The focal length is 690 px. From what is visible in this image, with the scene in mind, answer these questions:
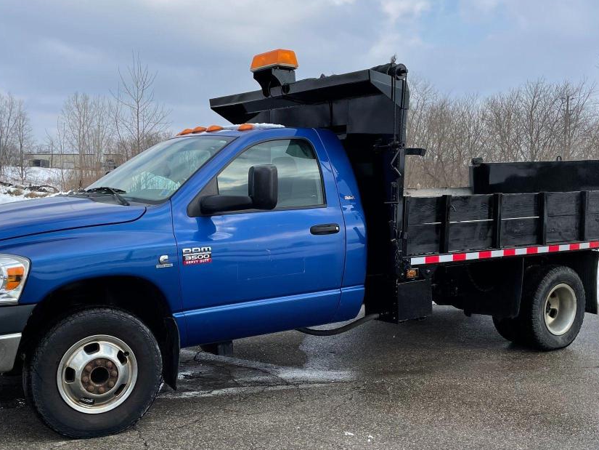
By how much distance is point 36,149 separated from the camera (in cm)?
2887

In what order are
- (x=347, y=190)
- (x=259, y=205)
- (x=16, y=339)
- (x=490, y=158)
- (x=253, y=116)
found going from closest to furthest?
(x=16, y=339)
(x=259, y=205)
(x=347, y=190)
(x=253, y=116)
(x=490, y=158)

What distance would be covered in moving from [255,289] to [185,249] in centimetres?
64

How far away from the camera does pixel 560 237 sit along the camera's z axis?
6828mm

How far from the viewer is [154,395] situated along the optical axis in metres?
4.41

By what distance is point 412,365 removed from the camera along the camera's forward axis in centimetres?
642

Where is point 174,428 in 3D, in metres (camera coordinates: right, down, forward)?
(-0.84, 1.36, 4.54)

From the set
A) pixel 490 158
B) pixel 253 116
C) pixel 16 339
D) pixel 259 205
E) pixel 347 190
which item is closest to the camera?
pixel 16 339

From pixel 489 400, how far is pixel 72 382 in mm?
3154

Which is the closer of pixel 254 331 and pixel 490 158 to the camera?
pixel 254 331

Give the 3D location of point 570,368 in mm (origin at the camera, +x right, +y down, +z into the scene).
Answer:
(2498, 1330, 6418)

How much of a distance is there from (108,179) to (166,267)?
149 centimetres

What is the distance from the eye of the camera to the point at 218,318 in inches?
190

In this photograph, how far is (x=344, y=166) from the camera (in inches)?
224

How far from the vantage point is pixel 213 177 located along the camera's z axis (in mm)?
4885

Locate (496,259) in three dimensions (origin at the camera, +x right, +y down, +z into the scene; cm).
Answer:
(188, 33, 668)

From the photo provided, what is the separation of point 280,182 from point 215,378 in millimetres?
1823

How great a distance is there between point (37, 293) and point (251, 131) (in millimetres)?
2063

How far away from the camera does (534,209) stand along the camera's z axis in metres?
6.66

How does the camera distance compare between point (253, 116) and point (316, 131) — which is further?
point (253, 116)

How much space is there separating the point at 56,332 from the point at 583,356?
5.16 m

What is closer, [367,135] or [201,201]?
[201,201]

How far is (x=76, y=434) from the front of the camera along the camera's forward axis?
4182 millimetres
